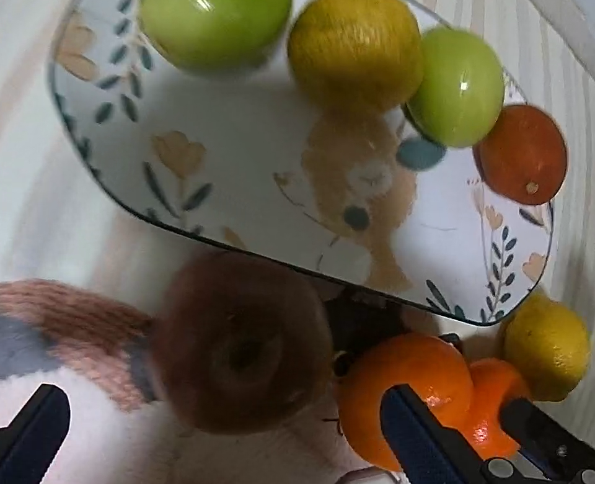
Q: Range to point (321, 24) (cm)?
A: Estimated at 12.4 cm.
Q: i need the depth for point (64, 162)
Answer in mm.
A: About 134 mm.
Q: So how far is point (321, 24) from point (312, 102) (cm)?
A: Straight line: 4.7 cm.
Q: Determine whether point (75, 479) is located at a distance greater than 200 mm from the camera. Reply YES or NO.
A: NO
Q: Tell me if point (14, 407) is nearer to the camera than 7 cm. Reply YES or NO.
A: NO
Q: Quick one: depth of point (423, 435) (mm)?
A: Somewhere near 83 mm.
